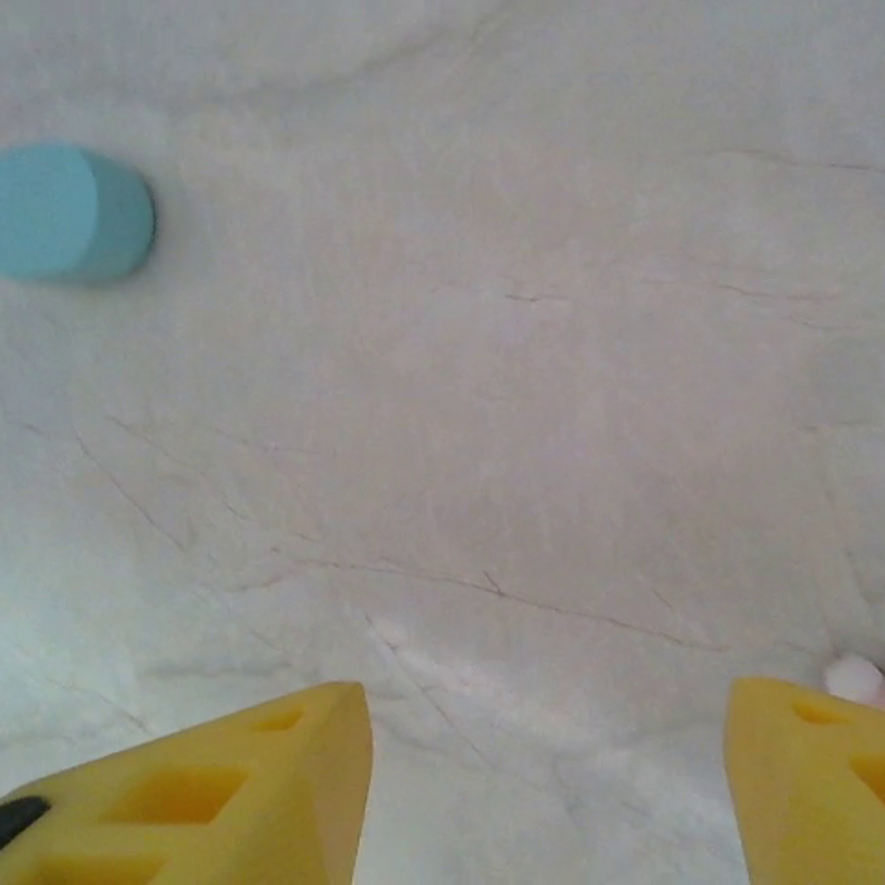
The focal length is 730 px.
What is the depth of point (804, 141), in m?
0.167
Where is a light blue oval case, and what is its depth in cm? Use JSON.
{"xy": [56, 212], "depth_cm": 21.6}
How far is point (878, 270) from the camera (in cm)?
16.3
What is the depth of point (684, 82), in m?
0.175
